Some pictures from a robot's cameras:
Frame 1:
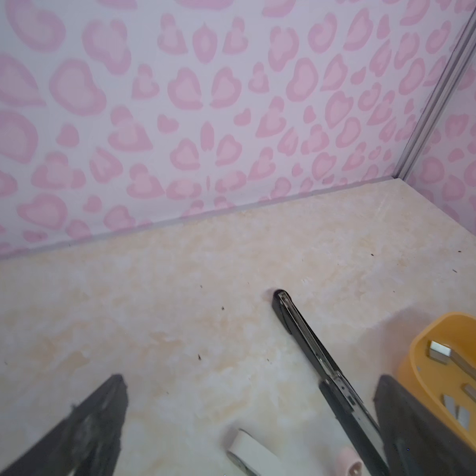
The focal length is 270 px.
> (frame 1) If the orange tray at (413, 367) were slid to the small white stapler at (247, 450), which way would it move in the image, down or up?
Down.
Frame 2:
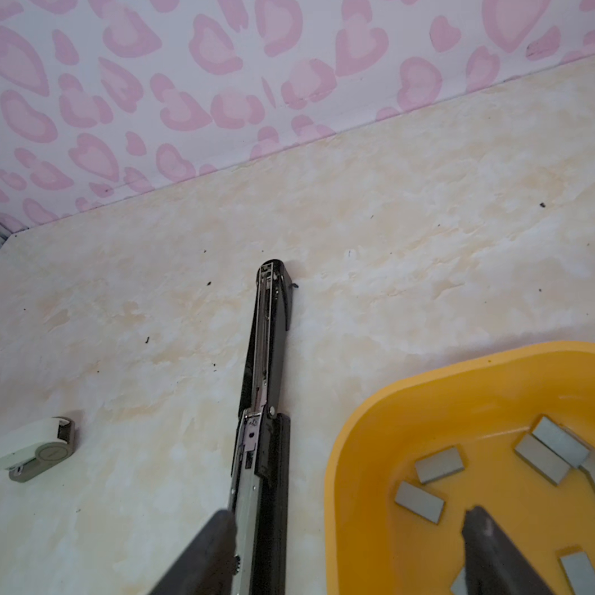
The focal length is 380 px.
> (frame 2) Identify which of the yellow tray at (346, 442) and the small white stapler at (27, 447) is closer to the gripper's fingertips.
The yellow tray.
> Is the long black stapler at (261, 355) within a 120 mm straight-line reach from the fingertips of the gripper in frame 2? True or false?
False.
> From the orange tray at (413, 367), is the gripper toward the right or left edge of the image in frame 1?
Left.
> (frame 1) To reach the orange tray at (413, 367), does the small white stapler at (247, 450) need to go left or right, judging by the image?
Right.
